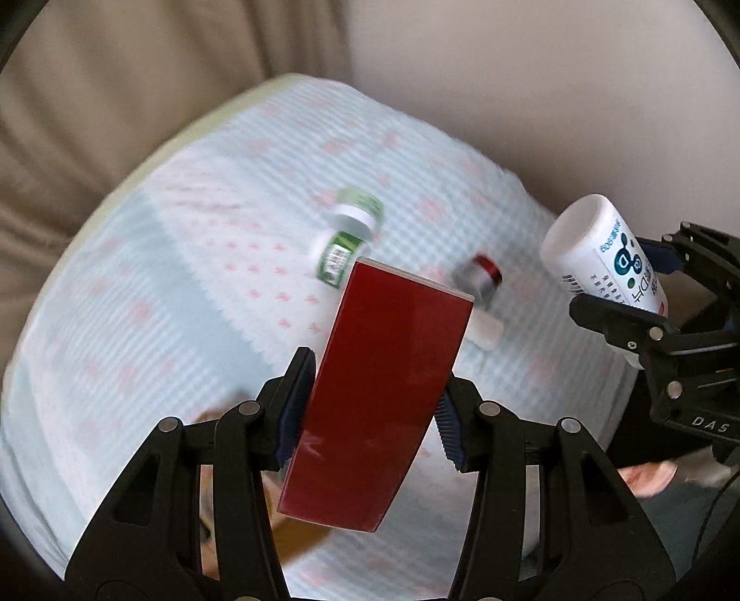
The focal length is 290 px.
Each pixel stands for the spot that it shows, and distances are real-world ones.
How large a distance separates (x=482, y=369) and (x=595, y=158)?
0.48 metres

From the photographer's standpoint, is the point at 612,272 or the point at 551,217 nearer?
the point at 612,272

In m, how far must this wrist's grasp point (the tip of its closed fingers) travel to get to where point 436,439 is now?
0.24

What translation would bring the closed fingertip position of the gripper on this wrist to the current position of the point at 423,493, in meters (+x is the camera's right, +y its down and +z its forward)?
(0.065, 0.220, 0.144)

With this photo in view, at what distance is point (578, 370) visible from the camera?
12.72 inches

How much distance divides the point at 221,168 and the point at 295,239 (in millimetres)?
229

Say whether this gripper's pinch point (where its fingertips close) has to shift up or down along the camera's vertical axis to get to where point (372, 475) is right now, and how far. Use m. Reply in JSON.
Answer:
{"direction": "down", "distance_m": 0.036}

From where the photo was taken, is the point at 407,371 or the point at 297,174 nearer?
the point at 407,371

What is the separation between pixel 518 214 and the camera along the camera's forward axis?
0.41 meters

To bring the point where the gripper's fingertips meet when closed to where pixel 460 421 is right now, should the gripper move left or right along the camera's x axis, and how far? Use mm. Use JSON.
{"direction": "right", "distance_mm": 29}

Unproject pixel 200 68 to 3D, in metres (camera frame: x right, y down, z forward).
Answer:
(-0.394, -0.500, 0.425)

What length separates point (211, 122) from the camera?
500mm

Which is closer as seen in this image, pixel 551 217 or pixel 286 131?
pixel 551 217

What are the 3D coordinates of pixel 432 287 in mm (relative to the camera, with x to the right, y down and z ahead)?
(20, 1, 91)

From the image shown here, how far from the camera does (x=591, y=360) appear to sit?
0.33 meters

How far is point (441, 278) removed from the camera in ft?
1.24

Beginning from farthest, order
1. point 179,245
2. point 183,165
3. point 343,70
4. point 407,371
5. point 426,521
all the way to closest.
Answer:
point 343,70
point 183,165
point 179,245
point 426,521
point 407,371

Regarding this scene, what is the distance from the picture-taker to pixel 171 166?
0.45 meters

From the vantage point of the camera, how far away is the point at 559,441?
0.06 m

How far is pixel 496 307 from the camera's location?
360mm

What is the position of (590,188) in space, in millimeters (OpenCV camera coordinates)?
(476, -208, 455)

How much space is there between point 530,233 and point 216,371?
0.51 meters

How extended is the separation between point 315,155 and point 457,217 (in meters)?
0.26

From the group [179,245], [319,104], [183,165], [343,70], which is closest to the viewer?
[179,245]

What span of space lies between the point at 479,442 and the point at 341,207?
0.32m

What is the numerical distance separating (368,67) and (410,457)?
85.9cm

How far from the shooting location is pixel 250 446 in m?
0.07
